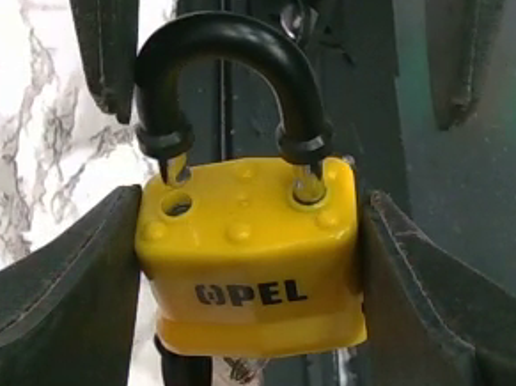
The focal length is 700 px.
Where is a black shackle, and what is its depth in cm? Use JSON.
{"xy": [245, 41], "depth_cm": 10.9}
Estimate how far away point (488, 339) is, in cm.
7.3
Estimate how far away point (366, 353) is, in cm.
39.3
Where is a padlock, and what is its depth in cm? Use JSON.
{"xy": [245, 241], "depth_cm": 12.8}
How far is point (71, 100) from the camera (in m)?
0.375
